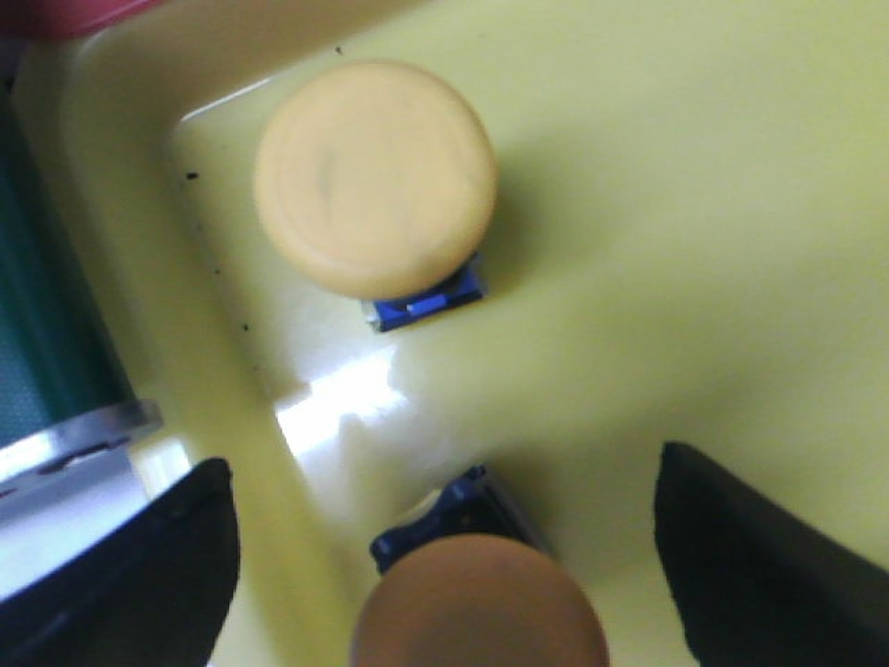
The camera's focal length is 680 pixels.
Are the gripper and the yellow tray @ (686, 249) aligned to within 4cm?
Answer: No
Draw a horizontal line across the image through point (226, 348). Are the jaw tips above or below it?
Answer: Below
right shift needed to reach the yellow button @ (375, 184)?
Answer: No
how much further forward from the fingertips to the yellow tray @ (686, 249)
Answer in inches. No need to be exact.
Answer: 3
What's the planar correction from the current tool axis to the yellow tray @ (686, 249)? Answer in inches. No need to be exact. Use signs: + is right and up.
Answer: (2, 1)
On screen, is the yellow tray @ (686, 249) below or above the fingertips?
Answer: Above
